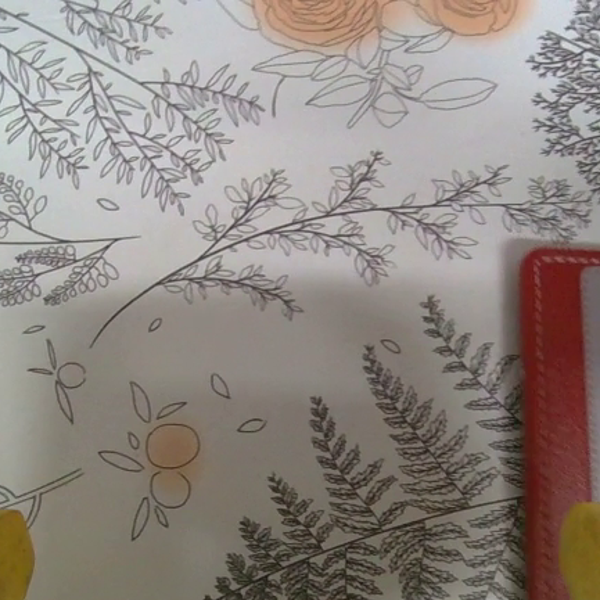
- tool tip to the red cover seen at (556, 433) along axis: 0.035m
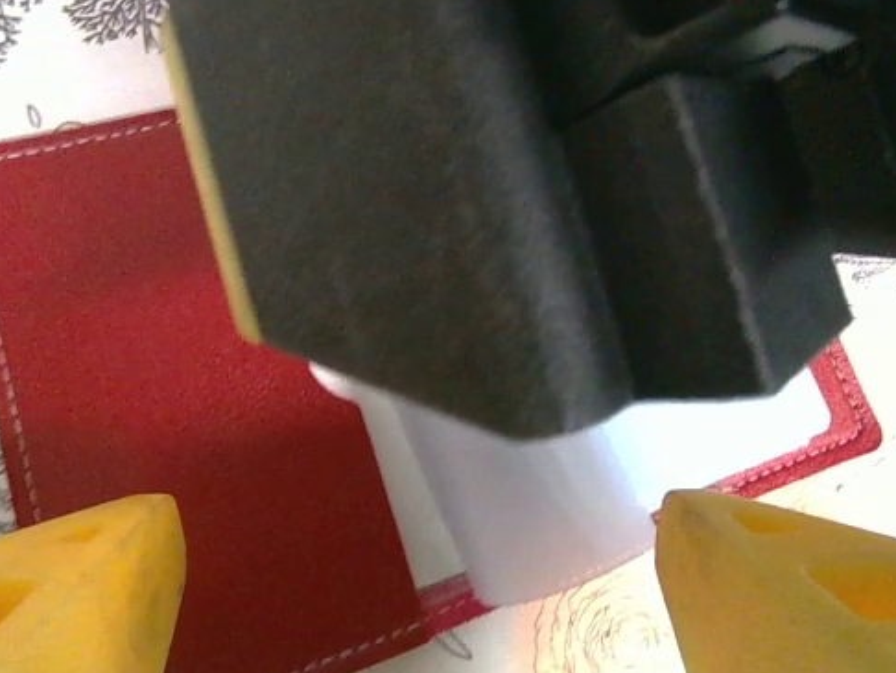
- tool tip to the red cover seen at (129, 389) along axis: 0.034m
